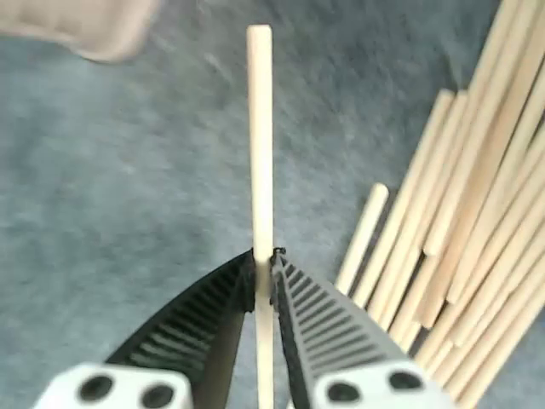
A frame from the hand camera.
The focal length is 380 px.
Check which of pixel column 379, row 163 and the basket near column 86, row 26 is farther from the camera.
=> Seen from the camera, of pixel column 379, row 163 and the basket near column 86, row 26 the further one is pixel column 379, row 163.
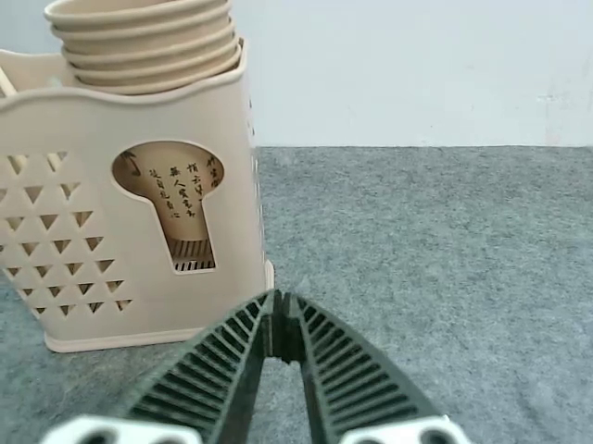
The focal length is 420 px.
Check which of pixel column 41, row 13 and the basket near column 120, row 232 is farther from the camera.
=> Seen from the camera, of pixel column 41, row 13 and the basket near column 120, row 232 the further one is pixel column 41, row 13.
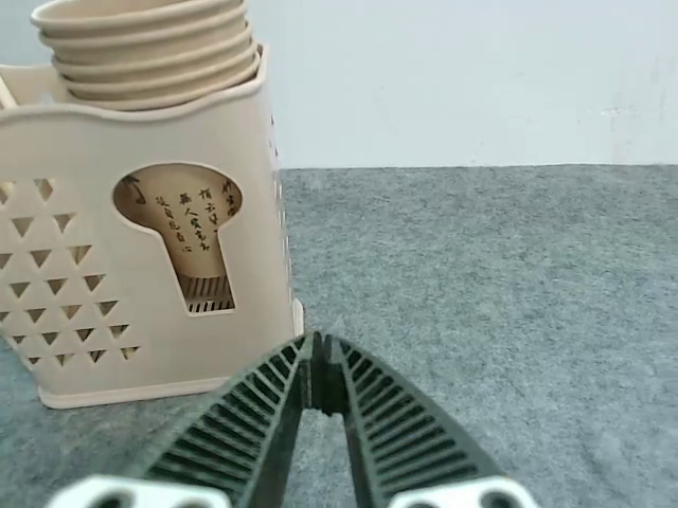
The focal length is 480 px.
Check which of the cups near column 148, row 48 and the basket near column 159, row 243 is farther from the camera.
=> Seen from the camera, of the cups near column 148, row 48 and the basket near column 159, row 243 the further one is the basket.
